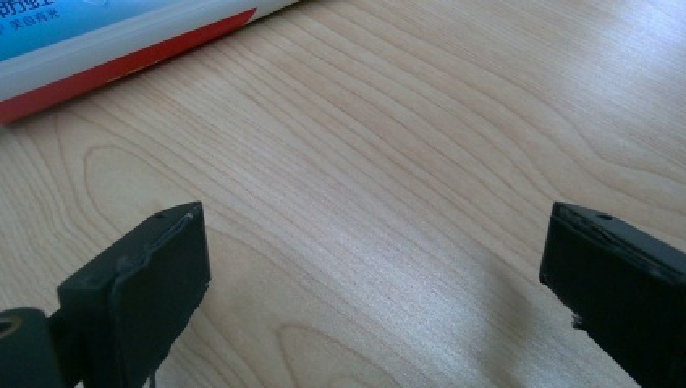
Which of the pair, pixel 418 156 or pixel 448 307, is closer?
pixel 448 307

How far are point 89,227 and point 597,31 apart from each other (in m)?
0.228

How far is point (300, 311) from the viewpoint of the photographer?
0.341 ft

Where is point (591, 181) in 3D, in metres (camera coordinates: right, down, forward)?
(0.089, -0.004, 0.125)

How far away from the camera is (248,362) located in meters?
0.097

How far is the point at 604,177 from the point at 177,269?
5.54 inches

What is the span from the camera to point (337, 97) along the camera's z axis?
14.5 centimetres

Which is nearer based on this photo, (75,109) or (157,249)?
(157,249)

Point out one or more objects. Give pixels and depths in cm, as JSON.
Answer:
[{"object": "tube", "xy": [104, 41], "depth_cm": 13.0}]

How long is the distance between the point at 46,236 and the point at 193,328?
2.43 inches

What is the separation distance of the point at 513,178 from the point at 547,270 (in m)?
0.044

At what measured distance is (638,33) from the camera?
0.164 metres

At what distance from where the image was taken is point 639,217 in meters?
0.118

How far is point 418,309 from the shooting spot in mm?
104

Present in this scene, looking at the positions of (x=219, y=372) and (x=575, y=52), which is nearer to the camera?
(x=219, y=372)

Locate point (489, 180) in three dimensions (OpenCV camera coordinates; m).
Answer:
(0.052, -0.005, 0.125)

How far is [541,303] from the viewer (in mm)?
105

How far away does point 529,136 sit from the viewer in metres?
0.135
